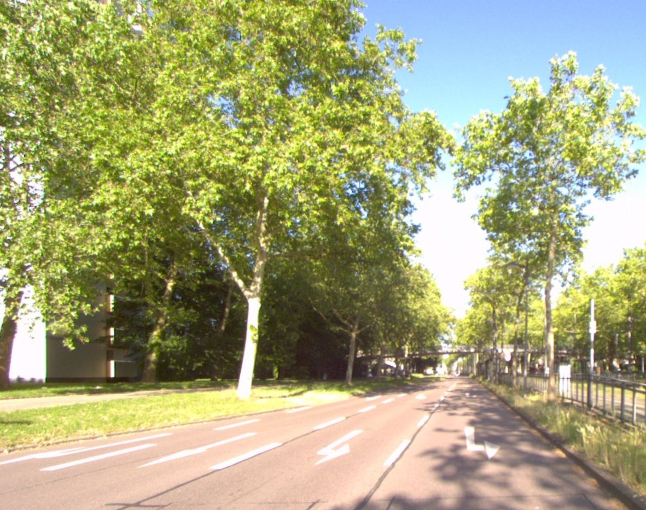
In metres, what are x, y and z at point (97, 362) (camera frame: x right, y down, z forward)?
(-17.67, 9.04, 45.49)

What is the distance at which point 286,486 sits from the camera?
7420 millimetres

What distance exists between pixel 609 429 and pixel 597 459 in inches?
80.6

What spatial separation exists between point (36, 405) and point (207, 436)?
8.23 metres

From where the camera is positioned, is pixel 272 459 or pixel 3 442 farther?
pixel 3 442

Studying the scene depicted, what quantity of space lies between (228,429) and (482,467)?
10.1 m

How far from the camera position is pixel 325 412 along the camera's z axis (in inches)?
810

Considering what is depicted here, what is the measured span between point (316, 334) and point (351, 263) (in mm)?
37739

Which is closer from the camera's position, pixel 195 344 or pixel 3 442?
pixel 3 442

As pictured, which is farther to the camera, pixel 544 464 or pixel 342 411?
pixel 342 411

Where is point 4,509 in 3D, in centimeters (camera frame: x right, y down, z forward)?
(-419, 347, 740)

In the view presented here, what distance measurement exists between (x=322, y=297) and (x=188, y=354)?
1299 cm

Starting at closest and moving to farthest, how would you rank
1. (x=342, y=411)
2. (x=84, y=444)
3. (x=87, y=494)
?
(x=87, y=494), (x=84, y=444), (x=342, y=411)

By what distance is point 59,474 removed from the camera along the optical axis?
978cm

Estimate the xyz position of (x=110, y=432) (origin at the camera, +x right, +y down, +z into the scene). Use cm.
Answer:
(-560, 485, 1467)

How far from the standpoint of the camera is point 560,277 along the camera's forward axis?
2758cm

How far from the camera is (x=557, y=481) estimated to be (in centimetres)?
612

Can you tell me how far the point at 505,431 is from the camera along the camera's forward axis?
38.6 ft

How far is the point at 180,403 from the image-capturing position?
20862 mm

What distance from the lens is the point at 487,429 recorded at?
12.3 meters

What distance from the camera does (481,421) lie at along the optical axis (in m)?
14.5

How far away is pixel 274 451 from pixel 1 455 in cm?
560

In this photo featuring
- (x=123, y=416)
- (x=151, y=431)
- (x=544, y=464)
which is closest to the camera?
(x=544, y=464)
